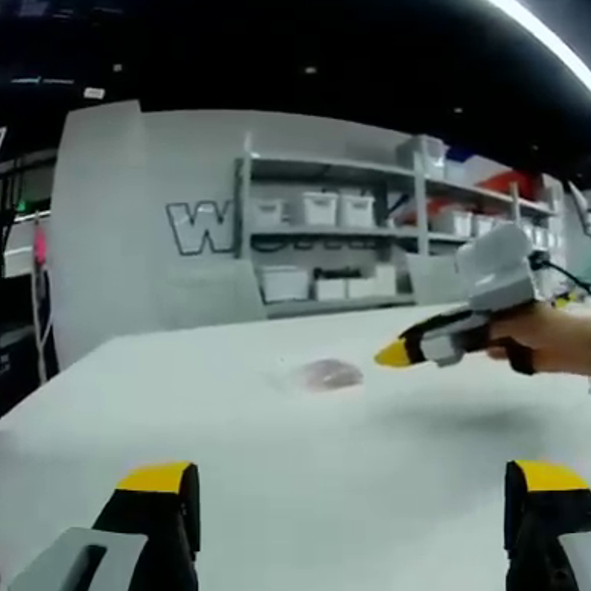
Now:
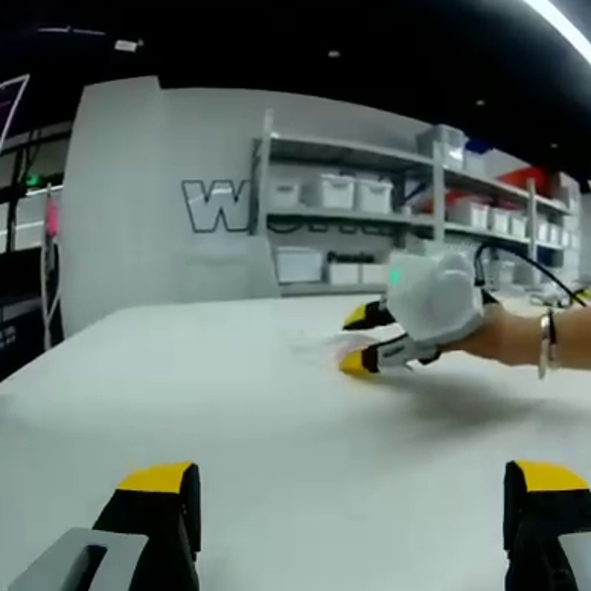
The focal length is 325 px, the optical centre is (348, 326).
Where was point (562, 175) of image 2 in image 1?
[545, 177]
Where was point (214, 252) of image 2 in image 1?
[200, 274]
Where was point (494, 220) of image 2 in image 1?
[478, 226]
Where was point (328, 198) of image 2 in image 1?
[311, 215]
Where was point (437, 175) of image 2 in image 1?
[419, 186]
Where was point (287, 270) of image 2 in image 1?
[273, 289]
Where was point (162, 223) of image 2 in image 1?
[149, 247]
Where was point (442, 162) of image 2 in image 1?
[423, 172]
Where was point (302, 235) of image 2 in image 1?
[287, 253]
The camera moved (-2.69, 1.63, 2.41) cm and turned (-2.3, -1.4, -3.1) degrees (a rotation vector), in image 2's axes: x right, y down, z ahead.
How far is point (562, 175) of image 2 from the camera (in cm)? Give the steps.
Same point in image 1: (545, 177)
Lens distortion: too large to triangulate
Depth by eye ≈ 382.9 cm
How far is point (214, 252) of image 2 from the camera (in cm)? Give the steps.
Same point in image 1: (200, 274)
Lens distortion: too large to triangulate
Depth by eye ≈ 135.7 cm
